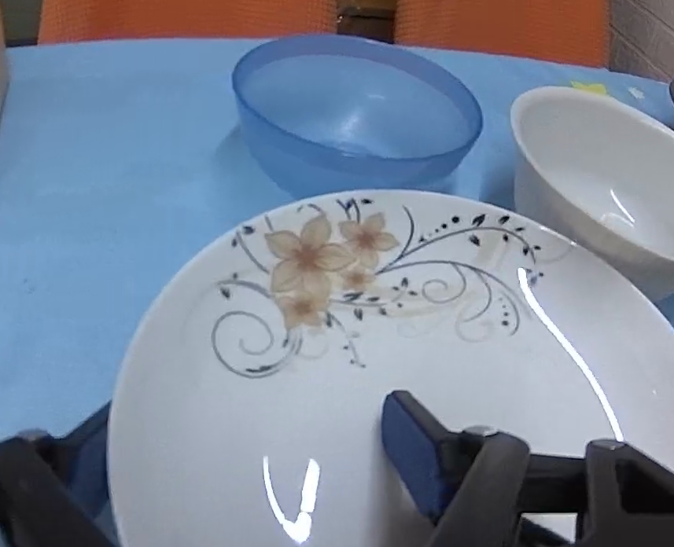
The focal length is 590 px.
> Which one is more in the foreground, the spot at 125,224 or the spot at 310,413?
The spot at 310,413.
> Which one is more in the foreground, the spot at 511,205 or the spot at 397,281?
The spot at 397,281.
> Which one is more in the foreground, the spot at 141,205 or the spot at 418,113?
The spot at 141,205.
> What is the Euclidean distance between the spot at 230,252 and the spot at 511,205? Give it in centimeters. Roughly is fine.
Approx. 14 centimetres.
